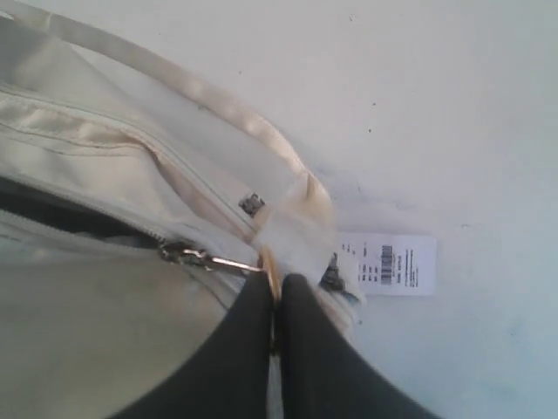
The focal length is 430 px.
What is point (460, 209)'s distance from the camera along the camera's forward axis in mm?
345

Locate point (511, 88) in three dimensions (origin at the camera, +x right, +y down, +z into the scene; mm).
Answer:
(191, -83, 354)

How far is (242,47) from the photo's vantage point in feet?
1.17

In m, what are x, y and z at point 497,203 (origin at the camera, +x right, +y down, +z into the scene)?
(0.175, 0.011, 0.345)

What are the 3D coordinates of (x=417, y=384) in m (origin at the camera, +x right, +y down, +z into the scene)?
(0.107, 0.149, 0.332)

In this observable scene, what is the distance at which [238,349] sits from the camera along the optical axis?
0.257 ft

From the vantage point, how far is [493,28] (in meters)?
0.36

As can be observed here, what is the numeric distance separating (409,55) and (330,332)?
31.9 cm

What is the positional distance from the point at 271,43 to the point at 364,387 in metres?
0.33

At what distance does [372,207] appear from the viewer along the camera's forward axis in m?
0.34

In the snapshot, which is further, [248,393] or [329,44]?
[329,44]

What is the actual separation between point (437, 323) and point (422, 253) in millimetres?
54

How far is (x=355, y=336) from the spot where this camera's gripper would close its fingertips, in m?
0.24

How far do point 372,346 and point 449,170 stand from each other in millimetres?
151

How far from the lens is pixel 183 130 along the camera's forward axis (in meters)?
0.35

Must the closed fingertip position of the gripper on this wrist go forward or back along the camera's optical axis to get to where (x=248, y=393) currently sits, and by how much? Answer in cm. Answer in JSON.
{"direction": "back", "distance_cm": 5.5}

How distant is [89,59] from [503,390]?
0.42 meters

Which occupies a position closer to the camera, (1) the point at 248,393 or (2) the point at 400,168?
(1) the point at 248,393

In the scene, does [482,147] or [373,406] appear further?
[482,147]

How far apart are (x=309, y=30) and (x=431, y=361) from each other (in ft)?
0.92

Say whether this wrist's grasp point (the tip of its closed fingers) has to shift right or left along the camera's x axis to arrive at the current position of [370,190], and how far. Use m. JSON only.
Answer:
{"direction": "right", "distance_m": 0.075}

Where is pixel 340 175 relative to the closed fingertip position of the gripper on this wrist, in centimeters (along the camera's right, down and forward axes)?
(5.1, -4.3, 22.7)

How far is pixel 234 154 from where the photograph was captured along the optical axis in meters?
0.35

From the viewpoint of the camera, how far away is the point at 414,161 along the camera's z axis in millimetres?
348

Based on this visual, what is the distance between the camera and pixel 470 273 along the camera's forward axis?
340mm
